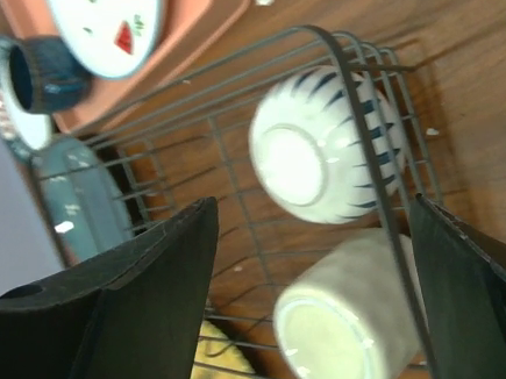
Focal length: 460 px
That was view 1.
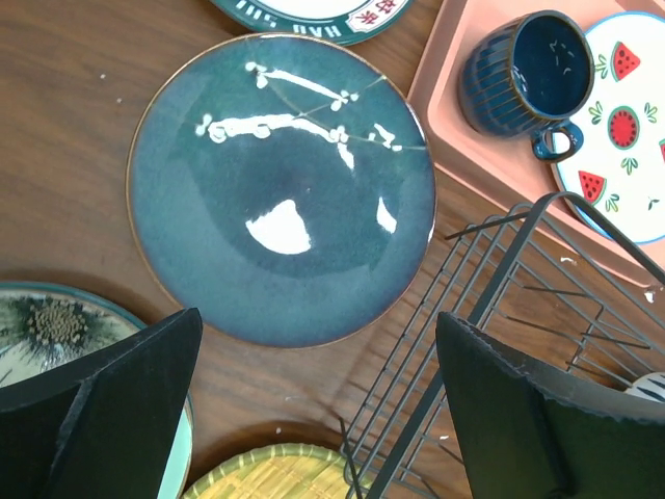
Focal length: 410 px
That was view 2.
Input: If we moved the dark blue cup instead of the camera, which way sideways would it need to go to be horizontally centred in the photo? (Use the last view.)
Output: left
